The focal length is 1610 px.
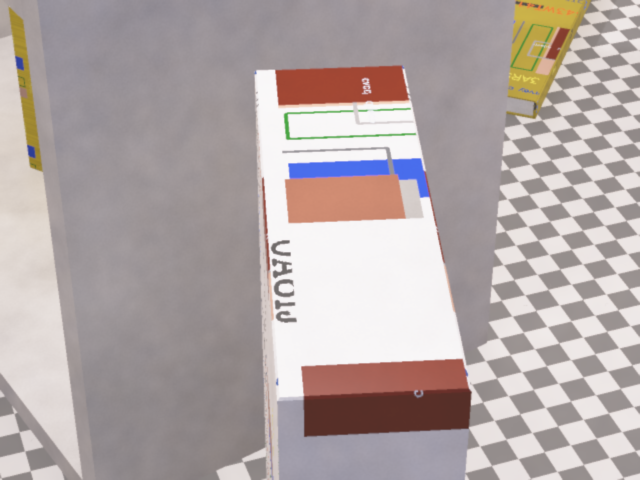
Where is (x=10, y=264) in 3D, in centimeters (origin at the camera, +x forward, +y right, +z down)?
(95.8, -18.5, 1.5)

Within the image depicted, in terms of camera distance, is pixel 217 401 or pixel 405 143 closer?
pixel 405 143

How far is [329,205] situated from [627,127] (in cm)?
58.3

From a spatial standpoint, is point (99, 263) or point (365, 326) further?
point (99, 263)

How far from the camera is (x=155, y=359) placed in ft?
2.546

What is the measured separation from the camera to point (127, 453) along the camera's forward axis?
0.799 metres

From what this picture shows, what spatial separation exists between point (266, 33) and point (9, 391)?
0.934 ft

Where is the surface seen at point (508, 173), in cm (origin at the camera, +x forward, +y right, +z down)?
(106.2, 12.5, -4.4)

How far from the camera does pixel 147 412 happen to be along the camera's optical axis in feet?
2.599

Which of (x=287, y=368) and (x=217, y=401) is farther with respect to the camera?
(x=217, y=401)

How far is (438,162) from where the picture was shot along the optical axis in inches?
32.30

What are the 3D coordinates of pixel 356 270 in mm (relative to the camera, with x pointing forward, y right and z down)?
(535, 12, 10)

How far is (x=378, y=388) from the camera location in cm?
49.0

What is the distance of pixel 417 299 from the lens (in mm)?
523

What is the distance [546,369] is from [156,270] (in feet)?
0.880

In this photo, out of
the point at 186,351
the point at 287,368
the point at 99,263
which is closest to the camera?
the point at 287,368

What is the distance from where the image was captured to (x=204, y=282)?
2.519ft

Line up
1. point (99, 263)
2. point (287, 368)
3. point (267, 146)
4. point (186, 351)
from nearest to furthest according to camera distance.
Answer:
point (287, 368) → point (267, 146) → point (99, 263) → point (186, 351)

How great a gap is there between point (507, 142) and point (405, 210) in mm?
540

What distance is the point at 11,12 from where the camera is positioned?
96.6 cm

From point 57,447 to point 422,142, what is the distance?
0.811ft

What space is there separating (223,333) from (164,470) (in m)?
0.083

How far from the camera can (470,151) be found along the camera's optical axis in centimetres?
83.0
